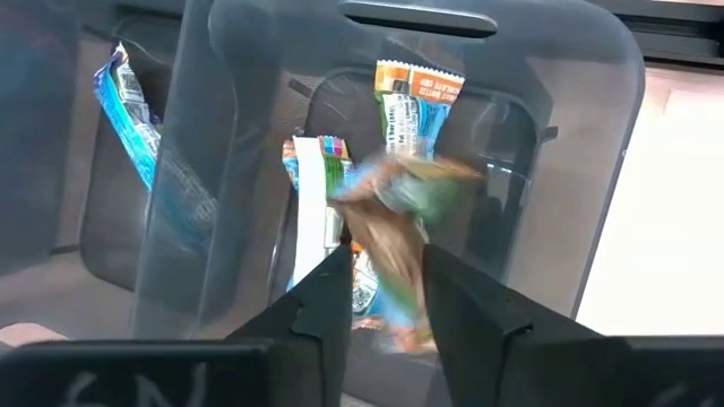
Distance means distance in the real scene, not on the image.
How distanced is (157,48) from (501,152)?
0.214m

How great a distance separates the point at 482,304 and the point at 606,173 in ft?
0.456

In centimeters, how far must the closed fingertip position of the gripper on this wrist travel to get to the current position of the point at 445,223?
8.6

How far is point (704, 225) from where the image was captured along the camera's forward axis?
16.1cm

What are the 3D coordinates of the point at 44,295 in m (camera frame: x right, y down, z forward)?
(-0.230, 0.070, 0.266)

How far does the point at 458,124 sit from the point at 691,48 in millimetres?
96

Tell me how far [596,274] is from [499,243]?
0.150 feet

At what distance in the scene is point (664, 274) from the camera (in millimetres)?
165

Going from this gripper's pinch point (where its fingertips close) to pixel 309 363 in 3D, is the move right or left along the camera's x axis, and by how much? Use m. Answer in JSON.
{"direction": "left", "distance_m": 0.017}

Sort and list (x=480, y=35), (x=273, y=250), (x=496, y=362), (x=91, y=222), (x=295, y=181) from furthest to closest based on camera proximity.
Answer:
(x=91, y=222) → (x=273, y=250) → (x=295, y=181) → (x=480, y=35) → (x=496, y=362)

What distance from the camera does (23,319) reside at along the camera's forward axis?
0.894 ft

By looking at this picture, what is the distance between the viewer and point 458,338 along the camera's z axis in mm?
80

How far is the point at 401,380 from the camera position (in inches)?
7.80

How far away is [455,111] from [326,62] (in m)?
0.070

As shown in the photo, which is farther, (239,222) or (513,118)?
(239,222)

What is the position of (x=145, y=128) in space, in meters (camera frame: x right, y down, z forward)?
(-0.118, -0.040, 0.201)

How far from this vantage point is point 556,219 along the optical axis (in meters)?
0.176

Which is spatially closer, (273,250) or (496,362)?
(496,362)

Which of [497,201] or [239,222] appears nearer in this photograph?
[497,201]

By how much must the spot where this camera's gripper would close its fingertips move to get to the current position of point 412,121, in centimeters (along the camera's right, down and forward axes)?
(1.3, -5.3, 5.2)

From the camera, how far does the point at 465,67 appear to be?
0.165 metres

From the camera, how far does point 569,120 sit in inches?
6.70

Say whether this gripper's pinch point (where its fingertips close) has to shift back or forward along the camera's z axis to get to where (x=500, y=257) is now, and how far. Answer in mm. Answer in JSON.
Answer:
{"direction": "forward", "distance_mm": 73}

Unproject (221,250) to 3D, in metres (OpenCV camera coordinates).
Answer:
(-0.077, 0.028, 0.205)

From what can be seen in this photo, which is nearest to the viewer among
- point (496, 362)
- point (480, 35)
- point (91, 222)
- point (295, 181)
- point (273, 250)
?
point (496, 362)

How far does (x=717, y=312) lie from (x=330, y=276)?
0.606 ft

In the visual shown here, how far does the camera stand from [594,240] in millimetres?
172
